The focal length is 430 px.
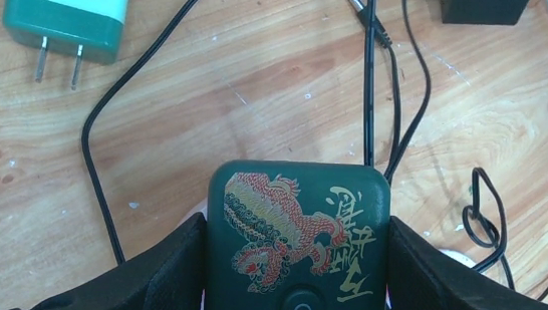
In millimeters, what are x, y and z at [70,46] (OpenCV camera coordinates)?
(-81, -43, 179)

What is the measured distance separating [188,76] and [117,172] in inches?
2.18

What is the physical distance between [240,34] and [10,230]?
13.6 cm

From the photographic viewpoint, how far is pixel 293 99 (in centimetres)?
23.1

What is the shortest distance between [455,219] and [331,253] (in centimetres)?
17.0

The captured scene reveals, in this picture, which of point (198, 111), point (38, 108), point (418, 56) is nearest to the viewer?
point (38, 108)

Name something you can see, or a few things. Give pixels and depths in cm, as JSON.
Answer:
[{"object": "dark green block", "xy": [298, 241], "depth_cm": 12.6}]

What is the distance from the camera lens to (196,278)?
0.12 m

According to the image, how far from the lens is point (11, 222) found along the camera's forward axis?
0.18 metres

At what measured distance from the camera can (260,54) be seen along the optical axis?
22.6 cm

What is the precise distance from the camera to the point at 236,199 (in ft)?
0.41

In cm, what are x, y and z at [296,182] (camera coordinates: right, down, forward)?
(0.7, 0.8, 12.8)

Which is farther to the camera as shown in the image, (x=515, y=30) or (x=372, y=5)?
(x=515, y=30)

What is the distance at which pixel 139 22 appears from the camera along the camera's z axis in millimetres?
206

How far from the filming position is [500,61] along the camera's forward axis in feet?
0.93

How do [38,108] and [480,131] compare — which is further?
[480,131]

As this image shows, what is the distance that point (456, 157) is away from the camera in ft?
0.88

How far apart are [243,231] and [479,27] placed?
0.774 ft
